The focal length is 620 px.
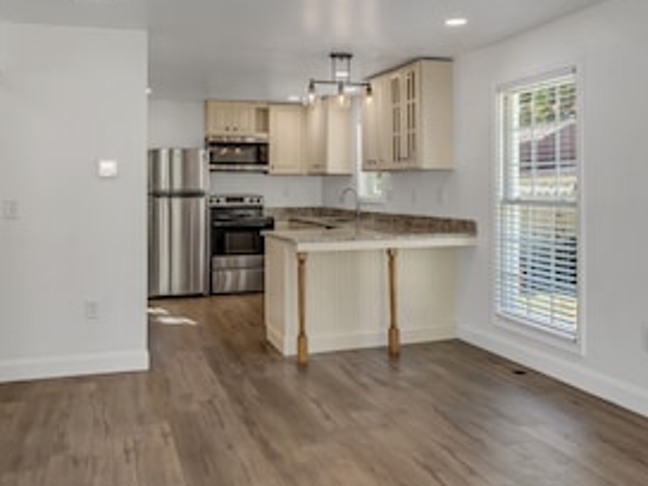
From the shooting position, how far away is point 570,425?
11.3 ft

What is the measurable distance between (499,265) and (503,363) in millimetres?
711

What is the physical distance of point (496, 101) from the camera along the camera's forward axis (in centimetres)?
458

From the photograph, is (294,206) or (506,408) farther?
(294,206)

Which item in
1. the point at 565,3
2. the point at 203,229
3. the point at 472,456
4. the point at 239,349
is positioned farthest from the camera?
the point at 203,229

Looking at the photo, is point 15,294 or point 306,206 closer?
point 15,294

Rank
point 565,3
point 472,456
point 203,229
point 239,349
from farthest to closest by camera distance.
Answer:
point 203,229
point 239,349
point 565,3
point 472,456

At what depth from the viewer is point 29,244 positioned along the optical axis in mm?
4039

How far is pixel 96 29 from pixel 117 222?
1.31m

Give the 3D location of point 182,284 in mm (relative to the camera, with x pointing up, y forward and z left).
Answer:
(-450, 7207, 1650)

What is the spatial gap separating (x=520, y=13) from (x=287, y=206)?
491cm

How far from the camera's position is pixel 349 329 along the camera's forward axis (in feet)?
16.5

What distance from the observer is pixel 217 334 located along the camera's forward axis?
17.9 feet

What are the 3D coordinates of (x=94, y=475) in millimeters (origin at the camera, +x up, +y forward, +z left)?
(-1018, 2840, 1026)

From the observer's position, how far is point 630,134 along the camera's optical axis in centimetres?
353

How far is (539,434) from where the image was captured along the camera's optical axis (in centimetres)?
331

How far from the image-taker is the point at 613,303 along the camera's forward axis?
3.75 m

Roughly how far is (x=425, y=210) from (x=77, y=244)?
3002mm

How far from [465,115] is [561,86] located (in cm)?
98

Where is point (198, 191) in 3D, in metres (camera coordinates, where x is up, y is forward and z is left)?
(0.62, 7.09, 1.45)

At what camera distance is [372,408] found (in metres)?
3.68

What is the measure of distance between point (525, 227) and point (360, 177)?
9.51 ft

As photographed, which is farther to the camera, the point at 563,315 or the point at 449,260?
the point at 449,260
